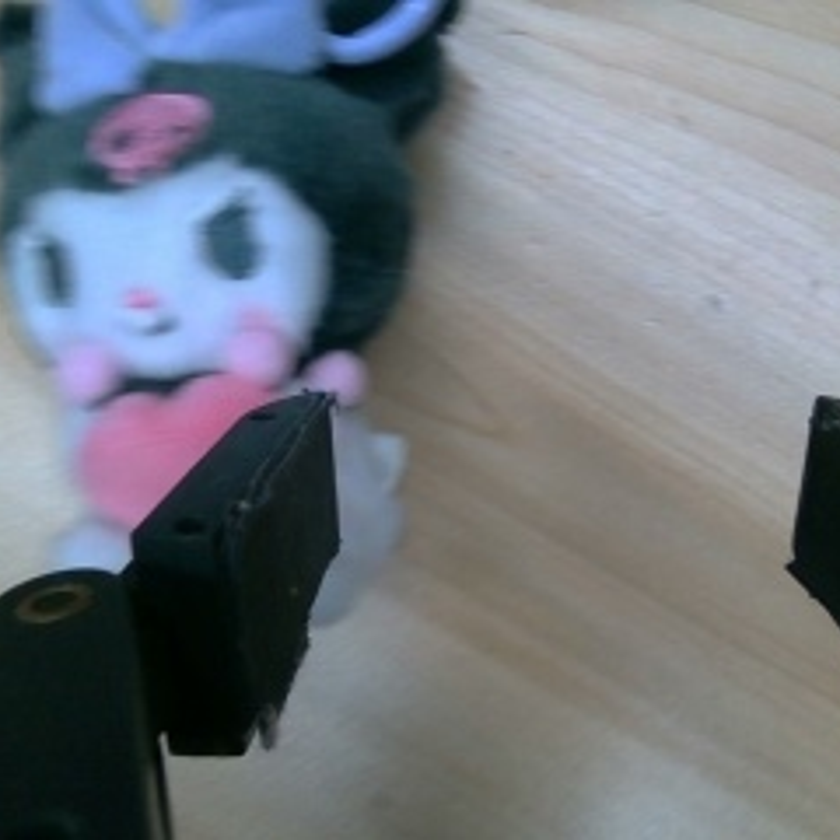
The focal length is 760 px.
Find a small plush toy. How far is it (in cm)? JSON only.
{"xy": [201, 218], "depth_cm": 11.6}
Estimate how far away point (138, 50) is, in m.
0.125
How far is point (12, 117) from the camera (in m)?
0.131
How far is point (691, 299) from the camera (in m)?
0.168
